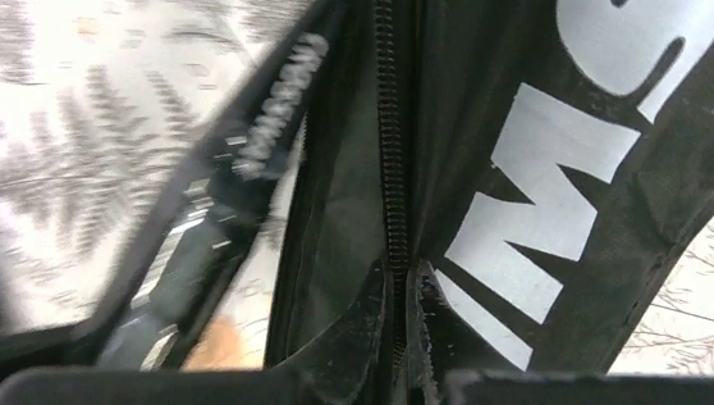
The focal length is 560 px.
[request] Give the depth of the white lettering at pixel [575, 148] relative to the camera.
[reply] approx. 212 mm
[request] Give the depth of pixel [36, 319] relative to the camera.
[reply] approx. 289 mm
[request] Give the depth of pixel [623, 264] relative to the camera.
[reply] approx. 213 mm
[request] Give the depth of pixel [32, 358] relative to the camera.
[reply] approx. 137 mm
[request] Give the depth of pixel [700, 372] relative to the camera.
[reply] approx. 211 mm
